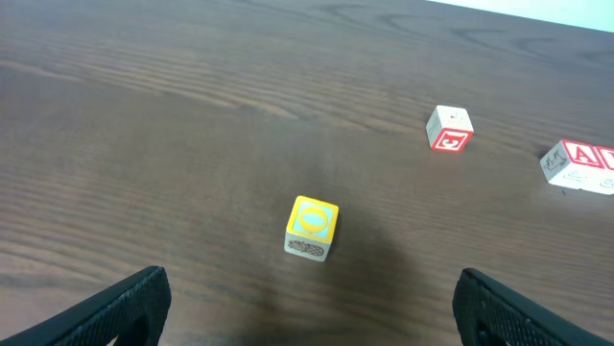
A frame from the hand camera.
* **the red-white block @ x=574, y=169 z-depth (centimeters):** 27
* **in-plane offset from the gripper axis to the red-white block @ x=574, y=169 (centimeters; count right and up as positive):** [+24, -5]
